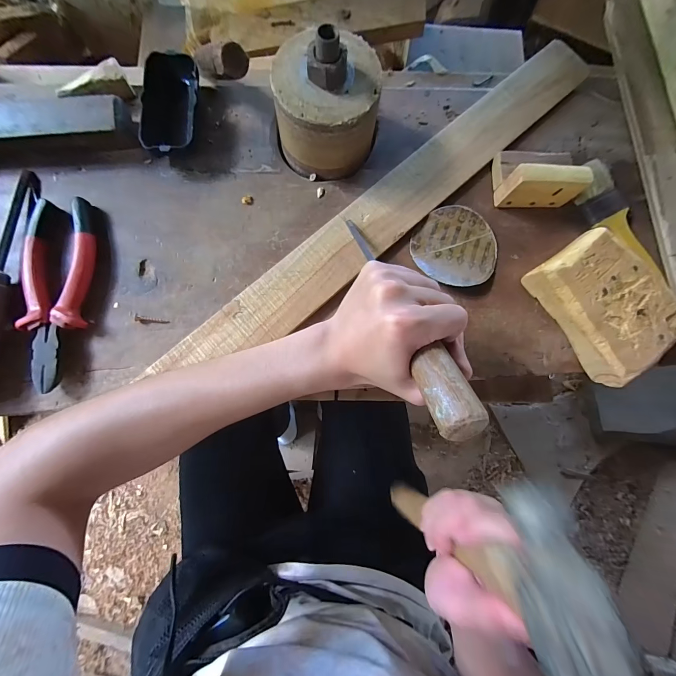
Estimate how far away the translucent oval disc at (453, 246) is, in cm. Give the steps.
Edge pixels: (409, 247), (497, 247)
Real size: about 9.4 cm
Size in pixels = 497 - 409 = 88 px
Focal length: about 320 px
Distance from the camera = focal length * real size / size in pixels = 320 * 9.4 / 88 = 34.2 cm
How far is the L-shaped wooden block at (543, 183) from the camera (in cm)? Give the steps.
Edge pixels: (492, 179), (594, 179)
Real size: about 10.3 cm
Size in pixels = 594 - 492 = 102 px
Distance from the camera = focal length * real size / size in pixels = 320 * 10.3 / 102 = 32.3 cm
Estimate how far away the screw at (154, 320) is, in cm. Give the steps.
Edge pixels: (134, 316), (169, 323)
Real size: about 3.6 cm
Size in pixels = sqrt((169 - 134)^2 + (323 - 316)^2) = 36 px
Distance from the camera = focal length * real size / size in pixels = 320 * 3.6 / 36 = 32.0 cm
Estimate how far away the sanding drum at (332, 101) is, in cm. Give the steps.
Edge pixels: (325, 23), (325, 180)
Real size: about 15.0 cm
Size in pixels = 180 - 23 = 157 px
Distance from the camera = focal length * real size / size in pixels = 320 * 15.0 / 157 = 30.6 cm
